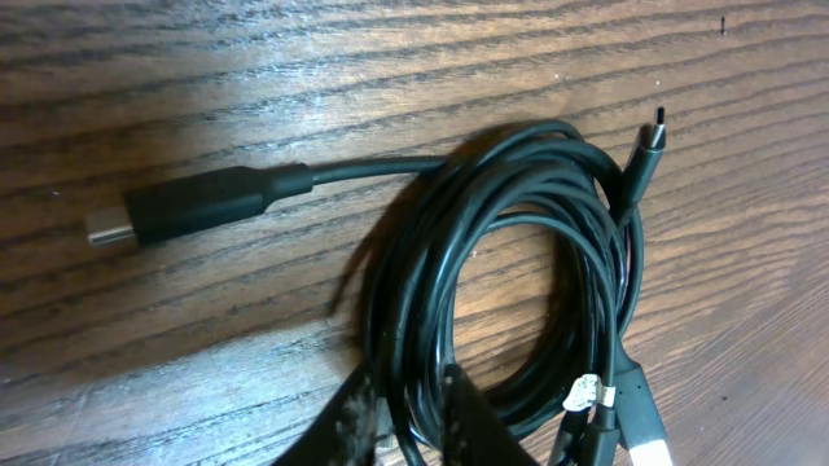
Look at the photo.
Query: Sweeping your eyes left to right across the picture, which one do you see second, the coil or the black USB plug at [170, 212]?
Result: the coil
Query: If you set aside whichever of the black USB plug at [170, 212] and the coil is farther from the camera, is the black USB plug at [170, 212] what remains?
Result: yes
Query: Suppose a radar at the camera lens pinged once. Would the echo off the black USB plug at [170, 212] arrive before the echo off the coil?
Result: yes
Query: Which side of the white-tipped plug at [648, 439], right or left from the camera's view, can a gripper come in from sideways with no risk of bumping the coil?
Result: right
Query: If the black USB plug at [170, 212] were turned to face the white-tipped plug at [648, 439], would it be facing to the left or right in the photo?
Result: right
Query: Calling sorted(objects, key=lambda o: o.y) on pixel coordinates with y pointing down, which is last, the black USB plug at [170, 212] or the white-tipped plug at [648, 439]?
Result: the white-tipped plug
